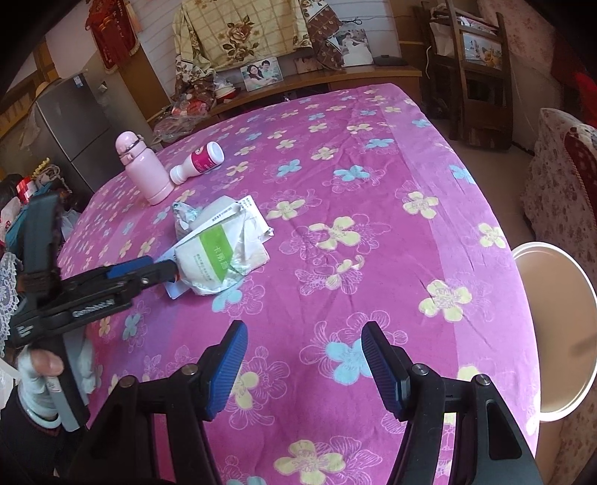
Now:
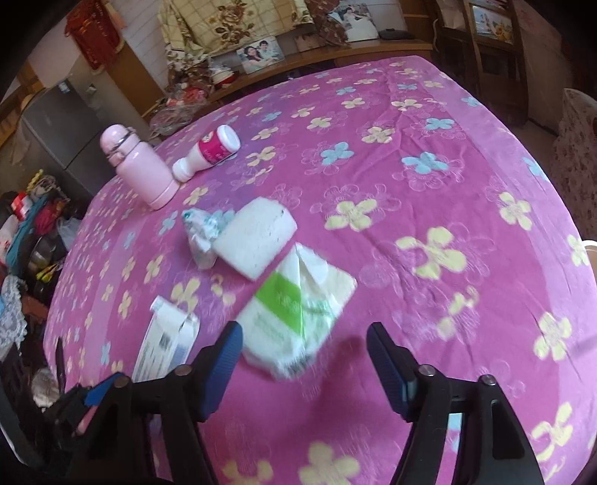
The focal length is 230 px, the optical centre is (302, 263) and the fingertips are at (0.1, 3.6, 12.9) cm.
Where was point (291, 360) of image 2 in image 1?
[211, 292]
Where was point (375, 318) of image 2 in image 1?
[283, 272]
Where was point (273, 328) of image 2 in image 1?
[205, 269]
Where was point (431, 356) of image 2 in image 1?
[318, 299]
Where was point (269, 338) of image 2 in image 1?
[201, 274]
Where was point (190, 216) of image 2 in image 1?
[178, 206]
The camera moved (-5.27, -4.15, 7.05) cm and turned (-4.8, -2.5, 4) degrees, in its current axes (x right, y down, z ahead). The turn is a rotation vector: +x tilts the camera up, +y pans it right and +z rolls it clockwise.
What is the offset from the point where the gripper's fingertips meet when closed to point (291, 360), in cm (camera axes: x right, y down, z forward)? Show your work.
Same point in image 1: (211, 292)
Lens distortion: small
Corrected for the turn = (211, 292) rotated by (4.8, 2.5, -4) degrees = (225, 278)
Parallax in y = 278 - 360 = -82 px
Pixels from centre = 278 - 263 = 15 px
Depth = (focal length * move down - pixels from centre * move ahead) / parallax = (230 * (-4.15) - 15 * 7.05) / (-82) = (-954.5 - 105.75) / (-82) = -1060.25 / (-82) = 12.9 cm
Right of the camera: about -0.6 cm
Down from the camera: about 5.8 cm
Offset = (right, down, depth) - fingertips = (-0.6, 5.8, 12.9) - (0.1, 3.6, 12.9) = (-0.7, 2.2, 0.0) cm
Between the fingers? no
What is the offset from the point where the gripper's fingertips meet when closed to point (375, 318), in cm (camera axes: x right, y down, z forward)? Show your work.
Same point in image 1: (283, 272)
Lens distortion: small
Corrected for the turn = (283, 272) rotated by (4.8, 2.5, -4) degrees = (293, 254)
Parallax in x = 293 - 375 = -82 px
Pixels from centre = 293 - 302 = -9 px
Depth = (focal length * move right - pixels from centre * move ahead) / parallax = (230 * (-5.27) - (-9) * 7.05) / (-82) = (-1212.1 - (-63.45)) / (-82) = -1148.65 / (-82) = 14.0 cm
Right of the camera: about 4.7 cm
Down from the camera: about 3.5 cm
Offset = (right, down, depth) - fingertips = (4.7, 3.5, 14.0) - (0.1, 3.6, 12.9) = (4.6, -0.1, 1.1) cm
Between the fingers? maybe
